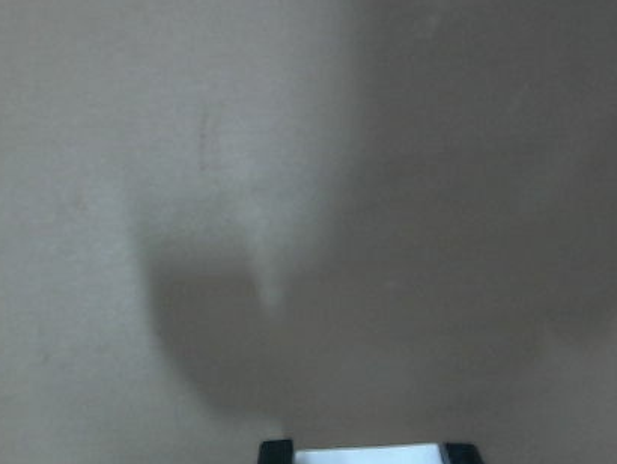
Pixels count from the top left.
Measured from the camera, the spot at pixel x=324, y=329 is 16.4 centimetres away.
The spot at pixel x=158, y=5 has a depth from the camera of 14.9 centimetres.
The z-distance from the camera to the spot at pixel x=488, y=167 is 15.5 centimetres.
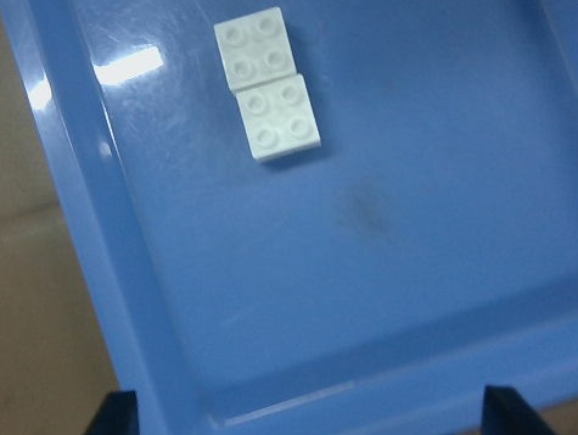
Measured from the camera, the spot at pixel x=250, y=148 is 25.5 centimetres away.
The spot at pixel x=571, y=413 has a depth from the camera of 26.7 centimetres.
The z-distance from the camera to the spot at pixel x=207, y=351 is 27.4 centimetres.
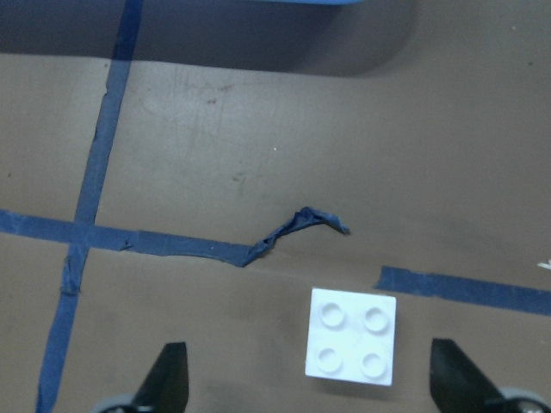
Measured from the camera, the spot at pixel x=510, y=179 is 17.5 centimetres away.
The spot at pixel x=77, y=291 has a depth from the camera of 17.9 centimetres.
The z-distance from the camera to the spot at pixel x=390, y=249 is 17.3 centimetres.
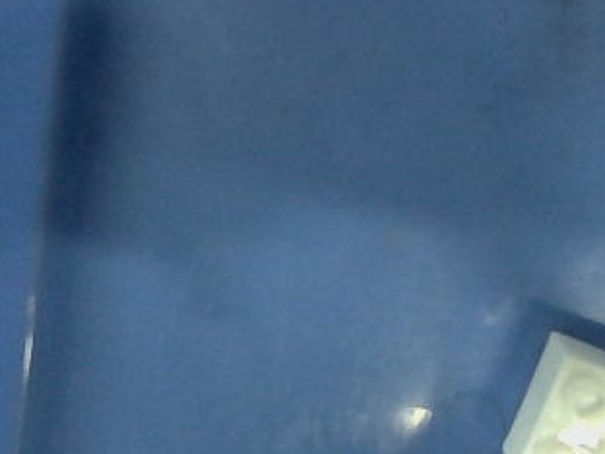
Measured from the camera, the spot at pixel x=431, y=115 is 21.4 centimetres away.
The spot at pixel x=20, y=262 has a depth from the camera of 22.0 centimetres.
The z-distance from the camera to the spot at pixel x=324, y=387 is 22.9 centimetres.
